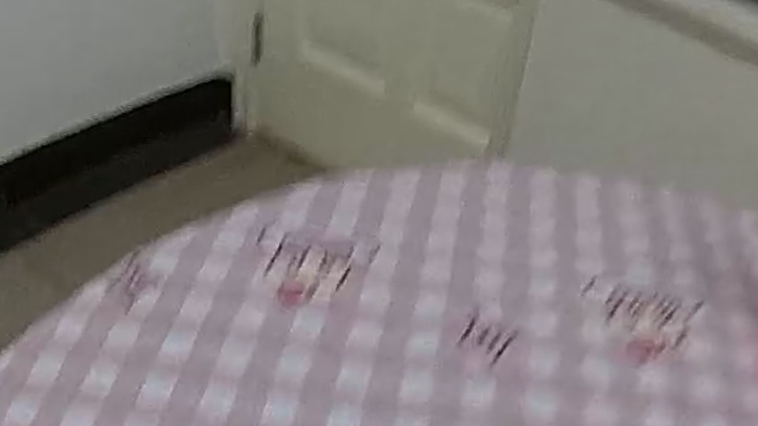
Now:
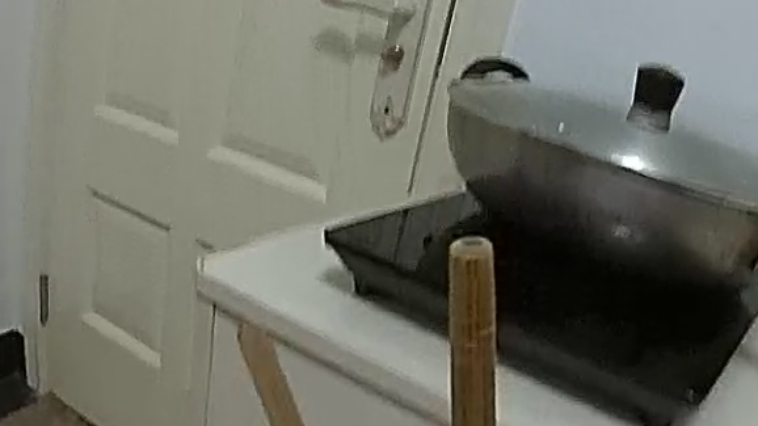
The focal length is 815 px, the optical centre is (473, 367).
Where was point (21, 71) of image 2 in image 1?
out of view
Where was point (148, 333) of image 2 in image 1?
[372, 63]
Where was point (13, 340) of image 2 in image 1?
[220, 82]
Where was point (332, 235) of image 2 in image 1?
out of view
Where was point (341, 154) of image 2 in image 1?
out of view
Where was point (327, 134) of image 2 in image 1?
out of view
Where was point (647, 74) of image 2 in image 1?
out of view
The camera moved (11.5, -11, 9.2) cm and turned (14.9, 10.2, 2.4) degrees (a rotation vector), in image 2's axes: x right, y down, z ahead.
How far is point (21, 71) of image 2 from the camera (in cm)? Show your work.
Match in image 1: out of view, so can't triangulate
Depth by eye ≈ 129.5 cm
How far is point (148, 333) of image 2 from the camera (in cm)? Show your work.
Match in image 1: (372, 63)
Lens distortion: too large to triangulate
Depth by eye ≈ 135.8 cm
